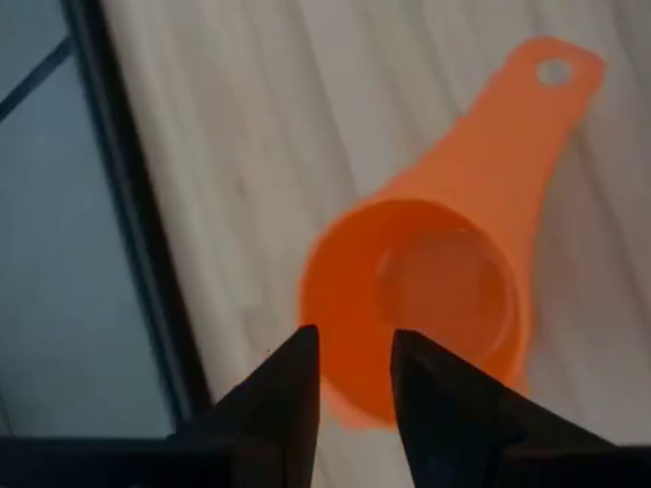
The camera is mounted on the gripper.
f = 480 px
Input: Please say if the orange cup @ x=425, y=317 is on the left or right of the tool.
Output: Right, judging by the image.
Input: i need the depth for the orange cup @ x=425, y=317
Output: The camera is 21.4 cm from the orange cup @ x=425, y=317.
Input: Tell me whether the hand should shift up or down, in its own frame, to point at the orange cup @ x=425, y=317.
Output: In the gripper's frame, the vertical direction toward the orange cup @ x=425, y=317 is down.
